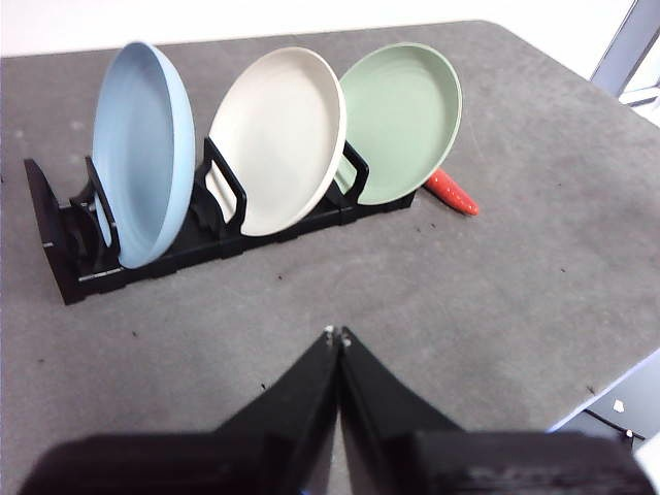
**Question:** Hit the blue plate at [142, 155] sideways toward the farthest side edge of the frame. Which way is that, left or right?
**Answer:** right

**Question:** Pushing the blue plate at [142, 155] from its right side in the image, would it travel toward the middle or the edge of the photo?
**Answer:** the edge

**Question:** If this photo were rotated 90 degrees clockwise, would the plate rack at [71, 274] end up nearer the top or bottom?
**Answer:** top

